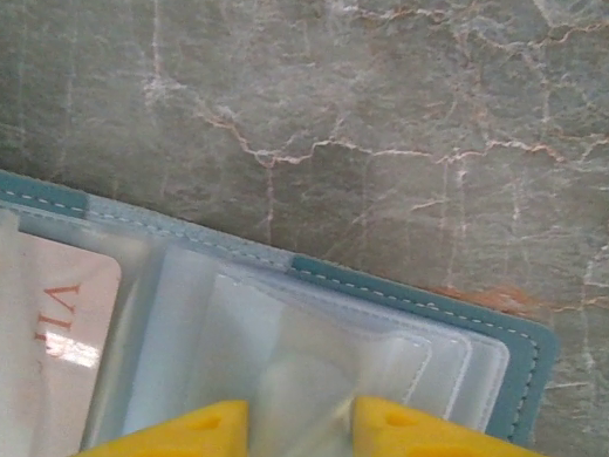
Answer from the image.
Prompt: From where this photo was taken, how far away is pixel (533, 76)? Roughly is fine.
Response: 4 inches

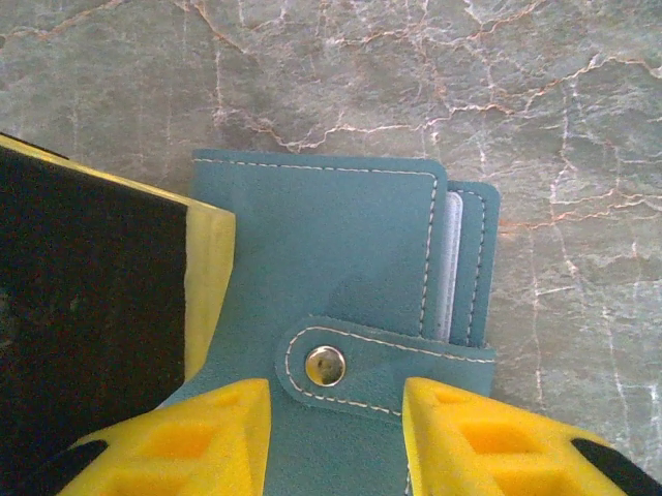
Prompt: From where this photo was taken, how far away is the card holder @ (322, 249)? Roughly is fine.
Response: 4 inches

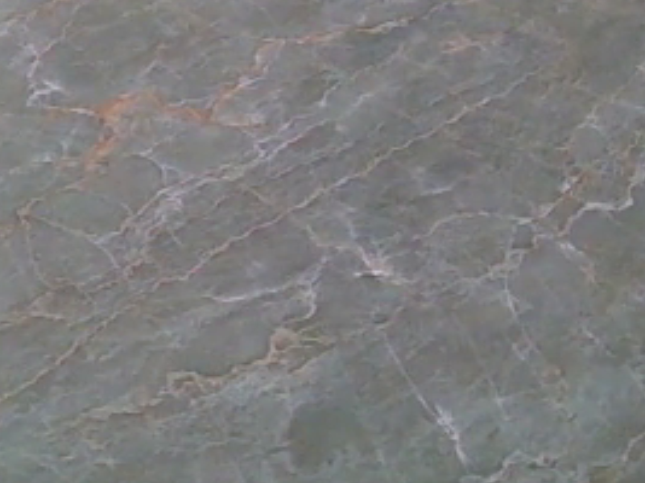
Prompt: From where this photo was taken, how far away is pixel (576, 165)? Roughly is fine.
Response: 9 inches

